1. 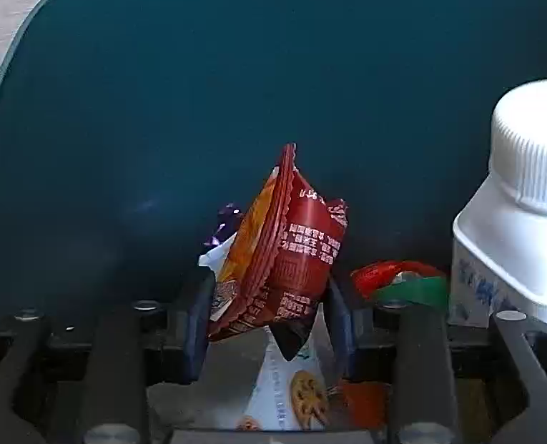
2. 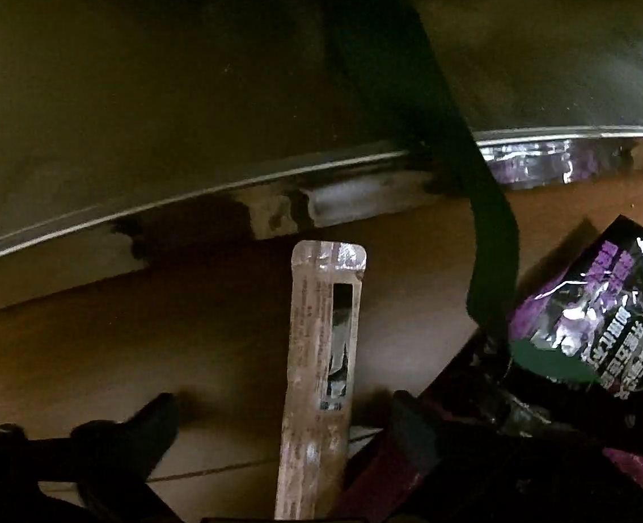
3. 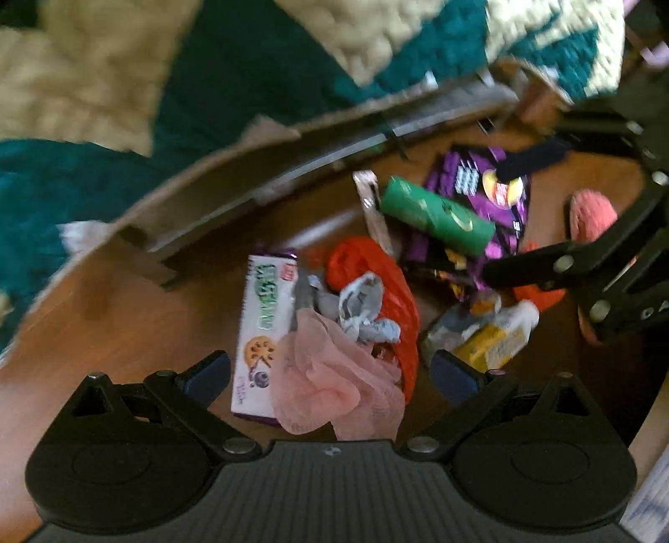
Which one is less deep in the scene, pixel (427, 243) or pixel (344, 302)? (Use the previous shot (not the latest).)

pixel (344, 302)

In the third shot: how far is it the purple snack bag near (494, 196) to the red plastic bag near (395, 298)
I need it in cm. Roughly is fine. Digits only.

19

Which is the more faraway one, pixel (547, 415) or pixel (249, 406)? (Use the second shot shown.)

pixel (249, 406)

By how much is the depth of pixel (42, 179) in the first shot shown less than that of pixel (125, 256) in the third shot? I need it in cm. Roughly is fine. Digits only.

6

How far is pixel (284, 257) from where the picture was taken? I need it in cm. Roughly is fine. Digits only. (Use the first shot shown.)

14

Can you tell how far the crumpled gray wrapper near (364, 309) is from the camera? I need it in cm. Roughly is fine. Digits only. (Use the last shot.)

27

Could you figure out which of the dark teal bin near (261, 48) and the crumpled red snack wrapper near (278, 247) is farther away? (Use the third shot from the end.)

dark teal bin

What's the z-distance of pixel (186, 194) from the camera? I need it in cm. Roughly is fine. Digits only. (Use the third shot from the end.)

28

